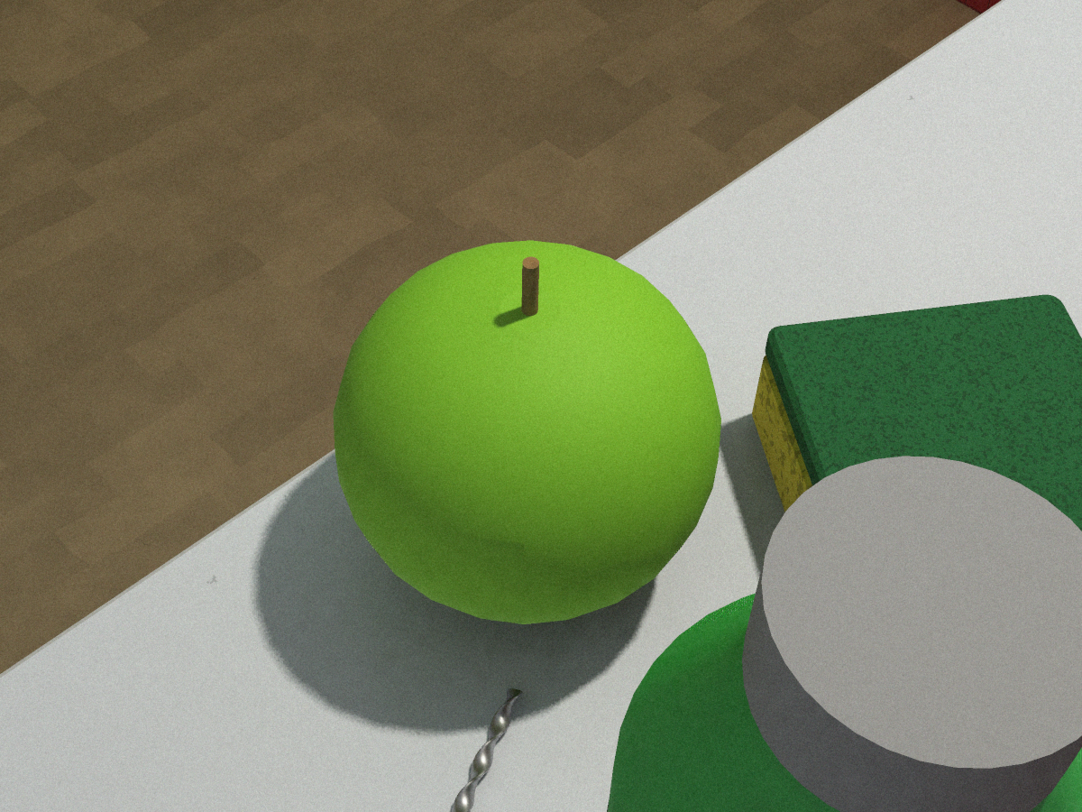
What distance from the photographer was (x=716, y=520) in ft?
0.905

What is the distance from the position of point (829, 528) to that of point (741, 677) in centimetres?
1.8

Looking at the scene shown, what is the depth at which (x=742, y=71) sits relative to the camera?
1812 mm

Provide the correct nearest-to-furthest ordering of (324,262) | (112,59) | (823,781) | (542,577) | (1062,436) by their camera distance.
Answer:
1. (823,781)
2. (542,577)
3. (1062,436)
4. (324,262)
5. (112,59)

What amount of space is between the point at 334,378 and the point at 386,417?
1.279 meters

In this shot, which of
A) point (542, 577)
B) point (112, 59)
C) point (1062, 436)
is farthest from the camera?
point (112, 59)

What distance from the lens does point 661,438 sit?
0.742ft

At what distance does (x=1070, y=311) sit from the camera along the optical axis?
0.311 meters

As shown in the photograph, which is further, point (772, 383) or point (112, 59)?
point (112, 59)

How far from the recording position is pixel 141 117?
1.736 metres

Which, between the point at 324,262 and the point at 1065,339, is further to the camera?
the point at 324,262

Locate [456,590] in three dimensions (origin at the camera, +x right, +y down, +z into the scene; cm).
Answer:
(-1.3, 2.9, 23.3)

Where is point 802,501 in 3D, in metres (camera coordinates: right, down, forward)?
(0.023, 0.008, 0.130)

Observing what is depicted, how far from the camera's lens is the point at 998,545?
128 mm

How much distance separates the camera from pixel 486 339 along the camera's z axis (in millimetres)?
225

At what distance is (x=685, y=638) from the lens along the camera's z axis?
6.28 inches

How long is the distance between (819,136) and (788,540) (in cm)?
23.3

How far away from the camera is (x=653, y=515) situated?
0.229 meters

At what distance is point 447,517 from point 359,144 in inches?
60.45

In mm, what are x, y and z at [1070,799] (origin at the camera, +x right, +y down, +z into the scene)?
(48, 36, 135)

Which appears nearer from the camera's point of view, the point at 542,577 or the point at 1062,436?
the point at 542,577

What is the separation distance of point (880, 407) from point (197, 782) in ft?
0.429

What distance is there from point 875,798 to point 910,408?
5.81 inches
